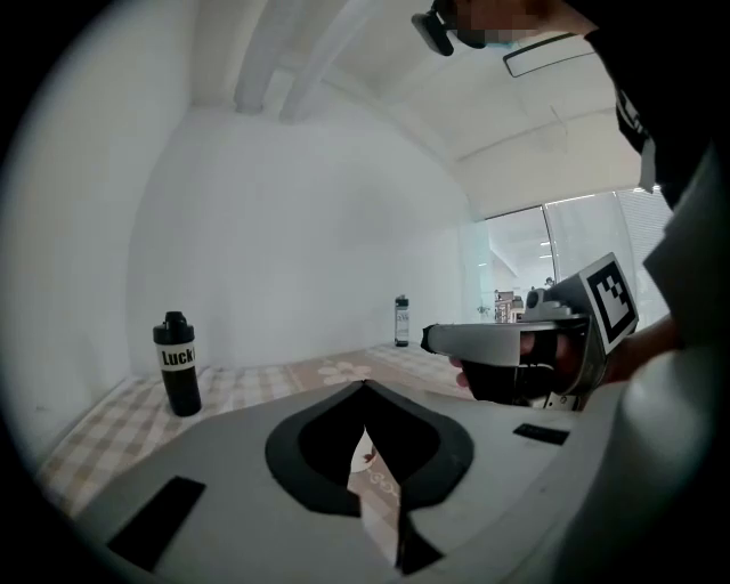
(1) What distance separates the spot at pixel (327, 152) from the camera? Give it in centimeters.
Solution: 74.8 cm or so.
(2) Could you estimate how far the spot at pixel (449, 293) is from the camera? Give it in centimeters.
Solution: It's 138.4 cm away.
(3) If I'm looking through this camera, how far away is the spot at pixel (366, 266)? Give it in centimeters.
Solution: I'd estimate 85.7 cm.
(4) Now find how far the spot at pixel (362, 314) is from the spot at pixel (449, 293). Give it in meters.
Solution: 0.933 m or so.
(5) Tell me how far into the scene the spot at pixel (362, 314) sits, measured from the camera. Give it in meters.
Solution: I'd say 0.822 m.
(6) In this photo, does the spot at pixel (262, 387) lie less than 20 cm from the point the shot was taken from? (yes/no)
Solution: No
